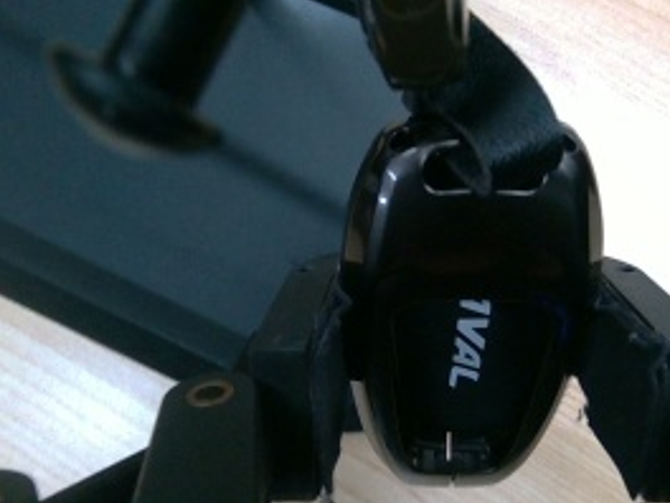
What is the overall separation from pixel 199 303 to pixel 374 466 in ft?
0.307

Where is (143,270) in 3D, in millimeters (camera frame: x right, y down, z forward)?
(-75, 8, 231)

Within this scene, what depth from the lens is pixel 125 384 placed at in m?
0.233

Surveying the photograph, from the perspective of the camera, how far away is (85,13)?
23.7cm

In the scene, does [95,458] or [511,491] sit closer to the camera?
[511,491]

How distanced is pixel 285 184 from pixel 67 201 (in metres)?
0.090

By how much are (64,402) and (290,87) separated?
0.156 metres

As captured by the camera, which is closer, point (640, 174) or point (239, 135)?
point (640, 174)

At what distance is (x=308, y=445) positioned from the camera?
74 mm

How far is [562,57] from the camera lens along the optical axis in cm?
20.0

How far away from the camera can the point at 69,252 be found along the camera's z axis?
238 millimetres

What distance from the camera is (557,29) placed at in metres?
0.201

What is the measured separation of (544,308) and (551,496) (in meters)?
0.154

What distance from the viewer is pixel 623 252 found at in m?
0.195

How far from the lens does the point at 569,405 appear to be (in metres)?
0.199

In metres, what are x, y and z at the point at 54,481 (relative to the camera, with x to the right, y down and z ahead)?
(-0.112, 0.094, 0.239)

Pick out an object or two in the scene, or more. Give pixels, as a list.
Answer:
- metal clasp (417, 11)
- black key fob (465, 341)
